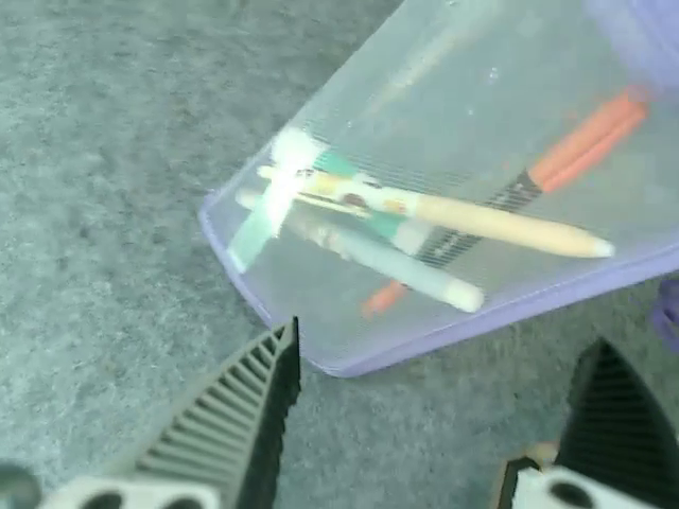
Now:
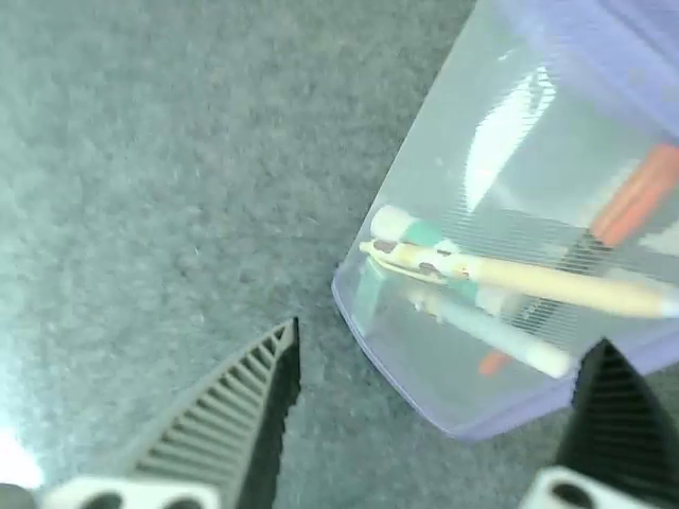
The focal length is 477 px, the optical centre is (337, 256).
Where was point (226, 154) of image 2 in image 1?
[133, 86]
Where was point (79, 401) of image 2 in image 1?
out of view
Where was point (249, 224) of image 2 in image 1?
[163, 175]
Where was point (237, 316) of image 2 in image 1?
[149, 284]
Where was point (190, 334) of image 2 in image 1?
[94, 305]
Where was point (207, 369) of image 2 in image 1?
[115, 344]
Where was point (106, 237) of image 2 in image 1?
out of view
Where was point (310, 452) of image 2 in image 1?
hidden
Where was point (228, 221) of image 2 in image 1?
[137, 170]
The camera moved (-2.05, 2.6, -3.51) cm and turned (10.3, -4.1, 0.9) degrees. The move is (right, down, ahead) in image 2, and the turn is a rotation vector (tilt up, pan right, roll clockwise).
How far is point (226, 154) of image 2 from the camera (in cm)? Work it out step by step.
In image 1: (133, 86)
Lens distortion: small
With the camera's turn undone = (133, 86) rotated by (-10.3, 4.1, -0.9) degrees = (178, 184)
Shift in x = 178 - 226 = -48 px
Pixels from centre = 178 - 337 = -159 px
Depth = (focal length * move right - pixels from centre * move ahead) / shift = (477 * (-2.05) - (-159) * (-3.51)) / (-48) = (-977.85 - 558.09) / (-48) = -1535.94 / (-48) = 32.0 cm
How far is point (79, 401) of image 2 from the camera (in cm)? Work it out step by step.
In image 1: out of view, so can't triangulate
Depth: about 26.7 cm
